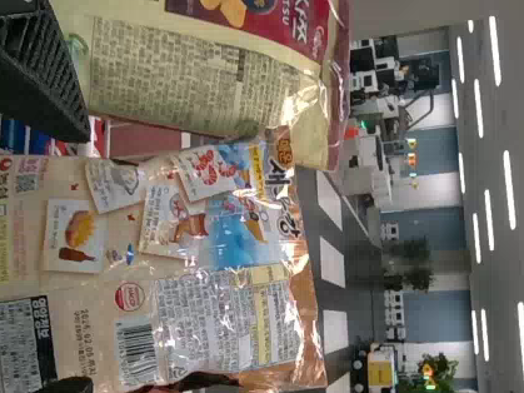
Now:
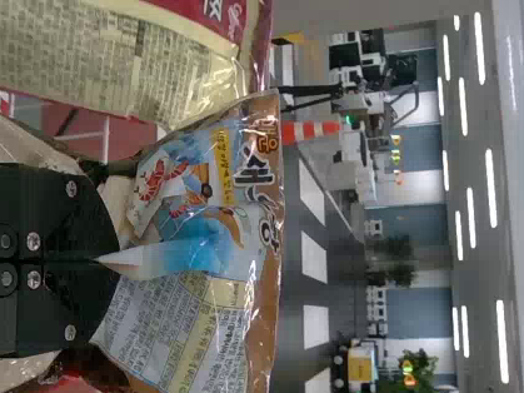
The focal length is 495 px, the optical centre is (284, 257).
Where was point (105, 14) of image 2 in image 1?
[211, 45]
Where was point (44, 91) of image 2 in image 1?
[155, 119]
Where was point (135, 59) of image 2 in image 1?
[237, 84]
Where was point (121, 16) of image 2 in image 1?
[225, 46]
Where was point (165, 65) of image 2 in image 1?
[262, 88]
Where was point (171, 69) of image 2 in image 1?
[268, 91]
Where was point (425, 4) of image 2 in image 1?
[446, 10]
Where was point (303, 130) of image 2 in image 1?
hidden
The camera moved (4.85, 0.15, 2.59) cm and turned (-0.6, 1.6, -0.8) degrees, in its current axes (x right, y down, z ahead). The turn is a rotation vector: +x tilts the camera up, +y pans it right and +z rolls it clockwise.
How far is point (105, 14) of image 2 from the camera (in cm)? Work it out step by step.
In image 1: (211, 45)
Lens distortion: small
With the camera's turn undone = (211, 45) rotated by (0.6, -1.6, 0.8) degrees = (199, 37)
Disparity in x = 199 - 105 = 94 px
Pixels from centre = 199 - 284 = -85 px
Depth = (focal length × move right - pixels from centre × move ahead) / disparity = (495 × 4.85 - (-85) × 2.59) / 94 = (2400.75 - (-220.15)) / 94 = 2620.9 / 94 = 27.9 cm
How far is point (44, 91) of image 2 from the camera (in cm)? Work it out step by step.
In image 1: (155, 119)
Lens distortion: small
With the camera's turn undone = (155, 119) rotated by (0.6, -1.6, 0.8) degrees = (142, 110)
Disparity in x = 142 - 44 = 98 px
Pixels from centre = 142 - 284 = -142 px
Depth = (focal length × move right - pixels from centre × move ahead) / disparity = (495 × 4.85 - (-142) × 2.59) / 98 = (2400.75 - (-367.78)) / 98 = 2768.53 / 98 = 28.3 cm
